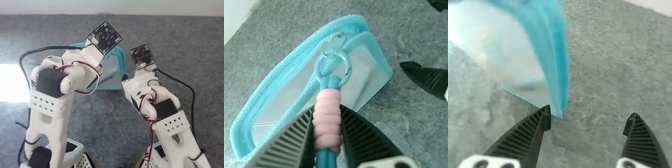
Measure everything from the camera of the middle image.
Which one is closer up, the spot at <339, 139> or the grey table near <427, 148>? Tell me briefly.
the spot at <339, 139>

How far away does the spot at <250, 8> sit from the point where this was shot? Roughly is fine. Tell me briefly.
Depth: 42cm.

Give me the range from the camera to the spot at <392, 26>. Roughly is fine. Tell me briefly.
Looks like 31cm.

